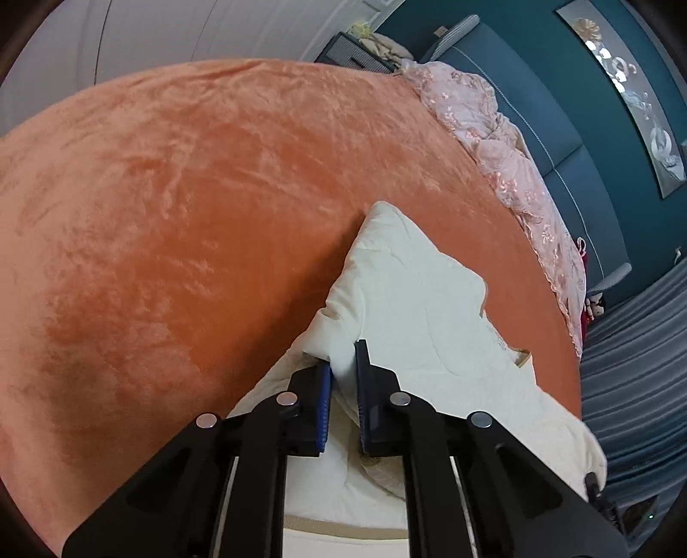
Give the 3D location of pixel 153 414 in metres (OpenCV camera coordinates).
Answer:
(-0.106, 0.075, 0.104)

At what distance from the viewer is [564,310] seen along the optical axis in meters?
0.983

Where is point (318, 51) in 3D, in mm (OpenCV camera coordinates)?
(-145, -1309, 1100)

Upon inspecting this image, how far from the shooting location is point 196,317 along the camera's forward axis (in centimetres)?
14.4

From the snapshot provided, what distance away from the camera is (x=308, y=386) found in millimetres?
91

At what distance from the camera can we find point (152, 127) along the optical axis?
162 millimetres

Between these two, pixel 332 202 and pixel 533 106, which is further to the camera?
pixel 533 106

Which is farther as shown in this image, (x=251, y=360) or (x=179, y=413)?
(x=251, y=360)

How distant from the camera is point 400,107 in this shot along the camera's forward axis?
0.608 meters

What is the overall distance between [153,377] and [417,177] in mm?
462

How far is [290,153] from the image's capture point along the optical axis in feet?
0.842

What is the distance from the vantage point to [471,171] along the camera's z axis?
771 millimetres

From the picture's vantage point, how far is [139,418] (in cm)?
9.8

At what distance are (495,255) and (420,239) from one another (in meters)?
0.381

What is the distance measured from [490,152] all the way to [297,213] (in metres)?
0.997

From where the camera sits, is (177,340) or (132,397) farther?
(177,340)

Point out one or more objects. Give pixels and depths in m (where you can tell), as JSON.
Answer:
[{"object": "cream quilted jacket", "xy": [421, 301]}, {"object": "orange bedspread", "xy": [193, 193], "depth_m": 0.172}]

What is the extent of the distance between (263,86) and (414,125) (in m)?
0.467
